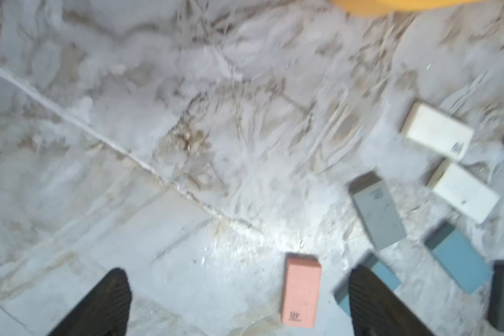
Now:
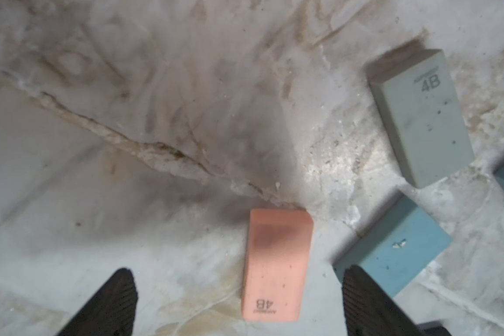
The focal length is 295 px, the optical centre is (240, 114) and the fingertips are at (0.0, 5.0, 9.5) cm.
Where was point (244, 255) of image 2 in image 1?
[283, 285]
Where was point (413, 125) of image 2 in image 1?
[371, 216]
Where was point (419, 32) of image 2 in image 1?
[373, 167]
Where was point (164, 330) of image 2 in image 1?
[234, 332]
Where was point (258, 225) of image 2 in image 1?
[291, 266]
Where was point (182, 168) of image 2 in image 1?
[251, 233]
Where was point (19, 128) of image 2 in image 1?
[173, 209]
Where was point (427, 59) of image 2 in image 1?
[375, 183]
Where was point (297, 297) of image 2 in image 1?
[314, 312]
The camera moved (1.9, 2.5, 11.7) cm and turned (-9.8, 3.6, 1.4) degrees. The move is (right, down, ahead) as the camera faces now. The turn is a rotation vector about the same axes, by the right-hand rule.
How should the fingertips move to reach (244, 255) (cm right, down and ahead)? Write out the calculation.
Same point in image 1: (283, 285)
Lens distortion: small, but non-square pixels can throw off triangulation
Depth by eye ≈ 12.8 cm
Right of the camera ≈ 0.2 cm
Down from the camera ≈ 5.7 cm
Offset = (right, down, depth) − fingertips = (0.2, 5.7, 12.8) − (0.0, 5.0, 9.5) = (0.2, 0.7, 3.3) cm
If I closed now, would that point be between the fingertips? no
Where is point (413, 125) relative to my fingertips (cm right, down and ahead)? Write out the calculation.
Same point in image 1: (371, 216)
Lens distortion: small
Without the rotation = (371, 216) rotated by (9.8, -3.6, -1.4) degrees = (346, 158)
Disparity in x = 346 − 413 = -67 px
Pixels from centre = 346 − 240 = 106 px
Depth = (focal length × move right − pixels from centre × move ahead) ÷ disparity = (295 × 1.9 − 106 × 11.7) ÷ (-67) = (560.5 − 1240.2) ÷ (-67) = -679.7 ÷ (-67) = 10.1 cm
Right of the camera = (x − centre x) × depth ÷ focal length = (413 − 240) × 10.1 ÷ 295 = 5.9 cm
Down from the camera = (y − centre y) × depth ÷ focal length = (125 − 114) × 10.1 ÷ 295 = 0.4 cm
Offset = (right, down, depth) − fingertips = (5.9, 0.4, 10.1) − (0.0, 5.0, 9.5) = (5.9, -4.6, 0.6) cm
If I closed now, would that point be between the fingertips? no
